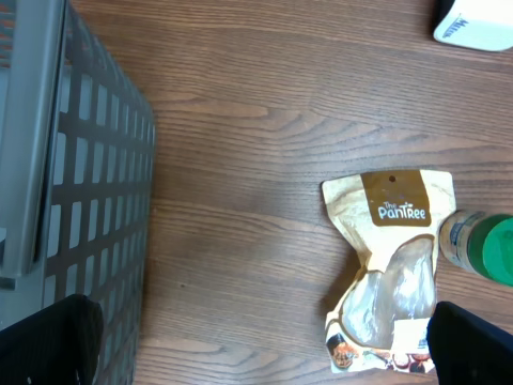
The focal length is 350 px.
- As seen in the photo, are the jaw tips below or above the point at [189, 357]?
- above
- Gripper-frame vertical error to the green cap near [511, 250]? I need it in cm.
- 11.6cm down
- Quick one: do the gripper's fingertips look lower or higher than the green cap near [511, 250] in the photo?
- lower
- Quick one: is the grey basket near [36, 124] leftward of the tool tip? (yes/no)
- yes
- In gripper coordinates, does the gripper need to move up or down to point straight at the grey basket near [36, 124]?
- up
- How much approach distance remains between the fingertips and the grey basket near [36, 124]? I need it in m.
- 0.053m
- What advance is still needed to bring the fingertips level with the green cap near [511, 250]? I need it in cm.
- 19.4cm
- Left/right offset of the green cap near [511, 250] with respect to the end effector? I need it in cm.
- 23.2cm right
